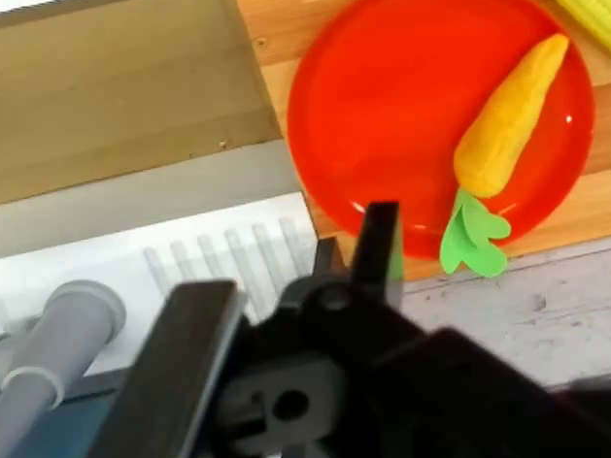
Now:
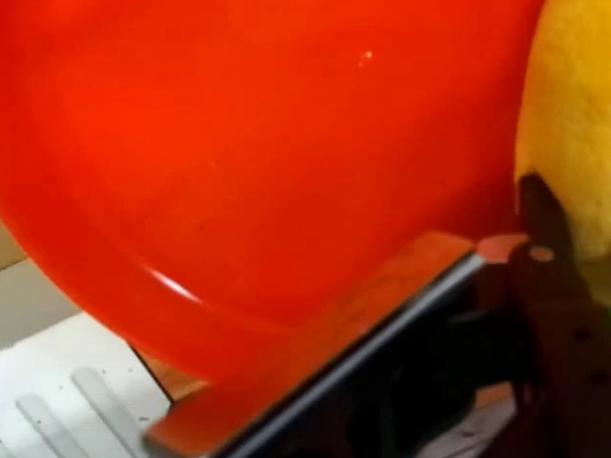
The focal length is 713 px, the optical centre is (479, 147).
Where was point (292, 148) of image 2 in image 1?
[401, 144]
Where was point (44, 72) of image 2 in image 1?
[314, 96]
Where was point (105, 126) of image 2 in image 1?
[330, 121]
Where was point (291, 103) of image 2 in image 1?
[406, 127]
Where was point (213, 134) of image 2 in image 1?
[371, 132]
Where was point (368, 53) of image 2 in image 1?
[442, 114]
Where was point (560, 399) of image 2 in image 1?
on the gripper
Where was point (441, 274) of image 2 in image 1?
on the gripper
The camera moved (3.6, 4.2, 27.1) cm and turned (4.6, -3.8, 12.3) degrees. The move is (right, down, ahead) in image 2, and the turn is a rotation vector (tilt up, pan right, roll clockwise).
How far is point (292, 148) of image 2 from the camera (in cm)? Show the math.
In image 1: (401, 144)
Lens distortion: small
Without the rotation = (401, 144) rotated by (-4.6, 3.8, -12.3) degrees = (455, 212)
Disparity in x = 455 − 292 = 163 px
Pixels from centre = 455 − 479 = -24 px
Depth = (focal length × move right − pixels from centre × move ahead) ÷ disparity = (713 × 3.6 − (-24) × 27.1) ÷ 163 = (2566.8 − (-650.4)) ÷ 163 = 3217.2 ÷ 163 = 19.7 cm
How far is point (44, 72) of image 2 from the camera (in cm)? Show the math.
In image 1: (314, 96)
Lens distortion: small
Without the rotation = (314, 96) rotated by (-4.6, 3.8, -12.3) degrees = (362, 184)
Disparity in x = 362 − 44 = 318 px
Pixels from centre = 362 − 479 = -117 px
Depth = (focal length × move right − pixels from centre × move ahead) ÷ disparity = (713 × 3.6 − (-117) × 27.1) ÷ 318 = (2566.8 − (-3170.7)) ÷ 318 = 5737.5 ÷ 318 = 18.0 cm
